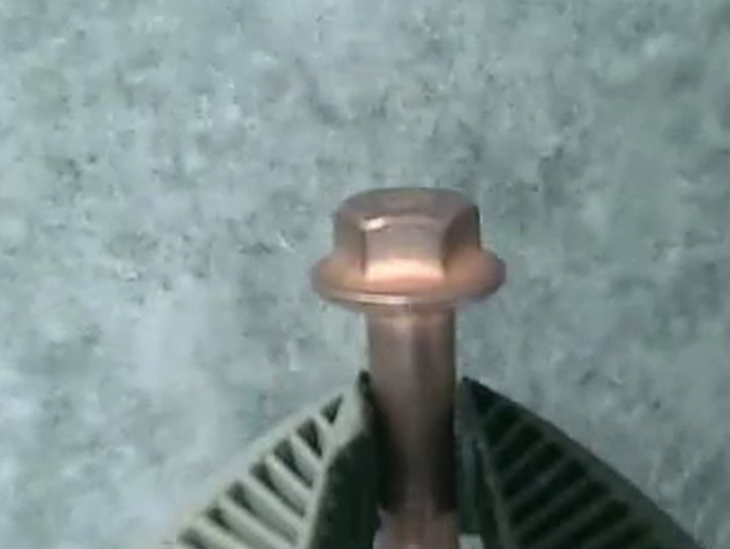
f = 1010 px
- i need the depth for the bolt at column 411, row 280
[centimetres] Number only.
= 10.7
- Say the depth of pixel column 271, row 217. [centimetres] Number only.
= 15.2
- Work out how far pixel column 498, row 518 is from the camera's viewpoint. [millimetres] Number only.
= 99
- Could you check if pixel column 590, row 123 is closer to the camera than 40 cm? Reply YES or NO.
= YES
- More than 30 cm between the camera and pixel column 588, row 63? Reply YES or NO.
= NO
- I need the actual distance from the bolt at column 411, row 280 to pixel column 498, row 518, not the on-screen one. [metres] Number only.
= 0.026
